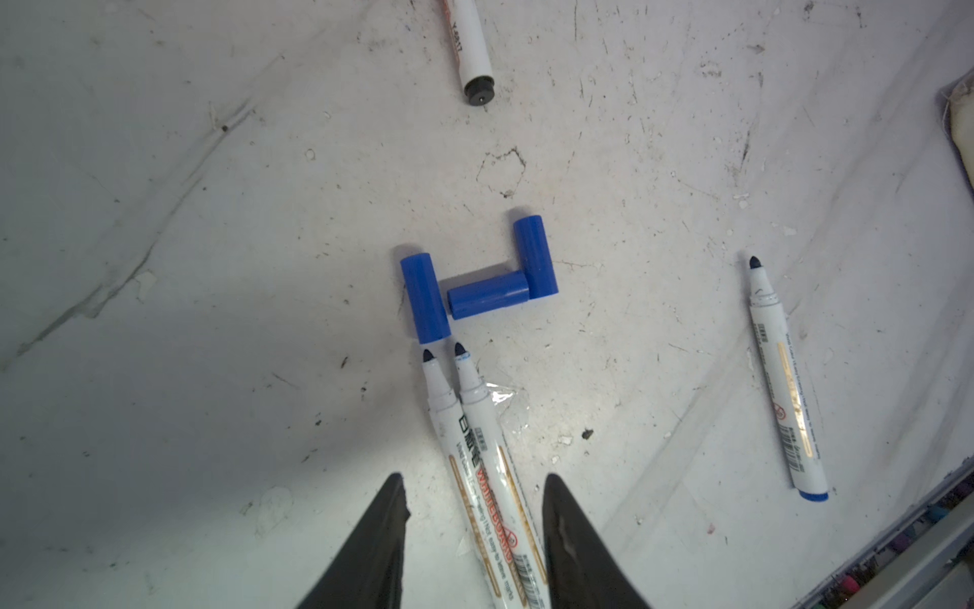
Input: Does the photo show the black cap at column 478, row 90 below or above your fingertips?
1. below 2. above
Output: 2.
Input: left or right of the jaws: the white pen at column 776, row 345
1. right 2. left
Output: 1.
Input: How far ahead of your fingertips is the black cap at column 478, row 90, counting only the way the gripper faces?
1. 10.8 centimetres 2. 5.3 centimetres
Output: 1.
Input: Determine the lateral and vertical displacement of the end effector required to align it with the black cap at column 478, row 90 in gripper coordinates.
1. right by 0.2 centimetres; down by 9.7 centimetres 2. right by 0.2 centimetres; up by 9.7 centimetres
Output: 2.
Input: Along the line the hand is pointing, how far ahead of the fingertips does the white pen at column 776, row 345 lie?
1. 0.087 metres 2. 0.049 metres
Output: 1.
